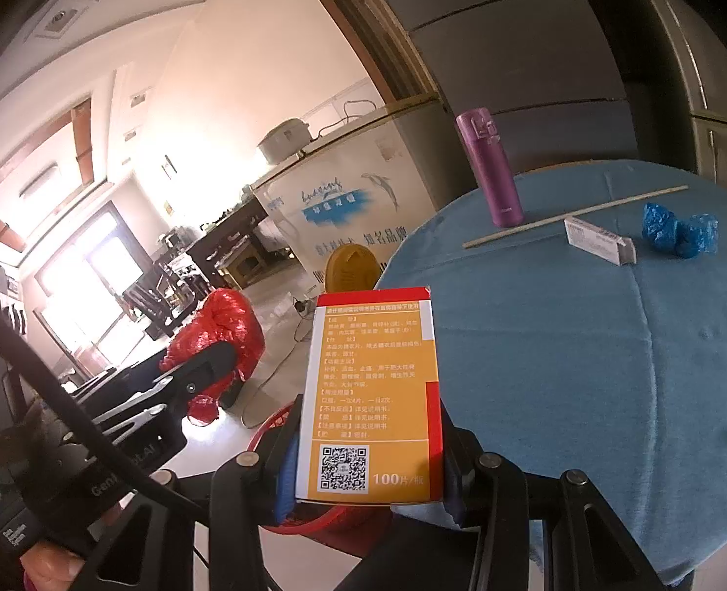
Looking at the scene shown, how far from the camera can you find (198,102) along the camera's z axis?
7.332ft

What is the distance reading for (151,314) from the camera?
7.217 ft

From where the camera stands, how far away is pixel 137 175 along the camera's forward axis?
4.10 m

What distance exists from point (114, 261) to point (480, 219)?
605.4 centimetres

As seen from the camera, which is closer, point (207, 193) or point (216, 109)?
point (216, 109)

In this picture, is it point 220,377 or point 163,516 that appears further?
point 220,377

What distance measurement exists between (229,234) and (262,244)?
3.806ft

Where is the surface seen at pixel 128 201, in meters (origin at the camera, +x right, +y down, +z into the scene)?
(-4.444, -1.919, 4.246)

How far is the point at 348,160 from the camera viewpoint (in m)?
1.20

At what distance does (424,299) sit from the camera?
0.11 m

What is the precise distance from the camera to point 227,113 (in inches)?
85.92

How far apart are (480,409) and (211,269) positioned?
229.7cm

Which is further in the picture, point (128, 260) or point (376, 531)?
point (128, 260)

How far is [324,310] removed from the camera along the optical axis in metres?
0.12

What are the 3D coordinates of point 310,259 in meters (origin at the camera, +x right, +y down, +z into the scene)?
(-0.324, -0.224, 1.839)

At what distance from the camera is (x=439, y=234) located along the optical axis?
0.60 meters

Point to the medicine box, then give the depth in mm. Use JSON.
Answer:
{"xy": [373, 398], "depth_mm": 92}

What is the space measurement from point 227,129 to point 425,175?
7.386 ft
